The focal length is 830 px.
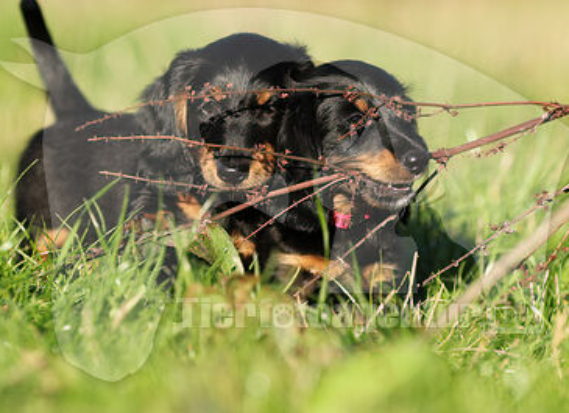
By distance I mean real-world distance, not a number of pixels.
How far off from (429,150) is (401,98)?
5.7 inches

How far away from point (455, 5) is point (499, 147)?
4163 millimetres

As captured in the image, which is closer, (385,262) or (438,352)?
(438,352)

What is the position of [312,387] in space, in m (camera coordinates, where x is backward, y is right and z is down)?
(-1.54, 0.05, 0.34)

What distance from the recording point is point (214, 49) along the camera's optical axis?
2215 mm

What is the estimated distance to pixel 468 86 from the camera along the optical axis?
2.11 meters

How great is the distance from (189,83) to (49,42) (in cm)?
82

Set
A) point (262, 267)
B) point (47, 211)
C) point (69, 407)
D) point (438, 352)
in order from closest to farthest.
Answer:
point (69, 407)
point (438, 352)
point (262, 267)
point (47, 211)

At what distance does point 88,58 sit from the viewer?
2897 mm

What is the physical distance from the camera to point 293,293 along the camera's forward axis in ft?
7.44

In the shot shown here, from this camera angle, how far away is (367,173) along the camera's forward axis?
205 centimetres

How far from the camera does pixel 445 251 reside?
2694mm

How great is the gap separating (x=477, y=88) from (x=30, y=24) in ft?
4.76

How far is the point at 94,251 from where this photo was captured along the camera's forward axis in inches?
82.0

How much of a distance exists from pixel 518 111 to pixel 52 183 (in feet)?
4.62

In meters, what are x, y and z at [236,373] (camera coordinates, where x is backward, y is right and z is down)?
(-1.59, -0.09, 0.32)

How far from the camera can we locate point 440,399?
1.54 m

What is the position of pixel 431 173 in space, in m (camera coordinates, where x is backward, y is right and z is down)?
(-2.08, 0.37, -0.08)

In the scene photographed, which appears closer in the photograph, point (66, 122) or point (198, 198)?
point (198, 198)

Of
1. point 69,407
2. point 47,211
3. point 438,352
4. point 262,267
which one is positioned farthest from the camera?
point 47,211

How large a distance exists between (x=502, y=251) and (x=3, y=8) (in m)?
5.05

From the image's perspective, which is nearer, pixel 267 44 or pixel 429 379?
pixel 429 379

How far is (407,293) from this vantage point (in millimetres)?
2239
